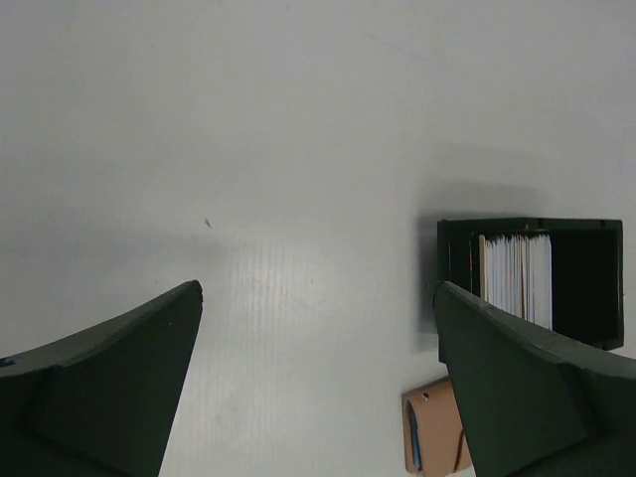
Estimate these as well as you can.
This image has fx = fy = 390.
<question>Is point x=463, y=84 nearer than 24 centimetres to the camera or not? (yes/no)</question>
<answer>No</answer>
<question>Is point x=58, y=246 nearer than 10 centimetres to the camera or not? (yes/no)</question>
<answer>No</answer>
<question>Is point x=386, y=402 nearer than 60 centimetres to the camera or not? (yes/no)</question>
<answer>Yes</answer>
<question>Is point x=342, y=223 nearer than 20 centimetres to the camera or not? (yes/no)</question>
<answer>No</answer>
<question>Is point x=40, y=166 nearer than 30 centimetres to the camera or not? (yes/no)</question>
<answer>Yes</answer>
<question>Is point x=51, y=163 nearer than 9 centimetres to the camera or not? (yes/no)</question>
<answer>No</answer>
